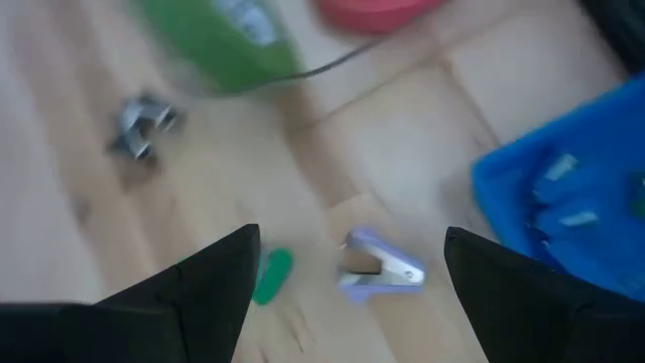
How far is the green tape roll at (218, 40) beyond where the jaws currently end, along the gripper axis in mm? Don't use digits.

sixty-four millimetres

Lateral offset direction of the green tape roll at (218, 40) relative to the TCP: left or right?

left

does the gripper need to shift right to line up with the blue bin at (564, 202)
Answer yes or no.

yes

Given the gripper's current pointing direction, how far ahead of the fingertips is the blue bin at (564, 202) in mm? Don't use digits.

eighty-three millimetres

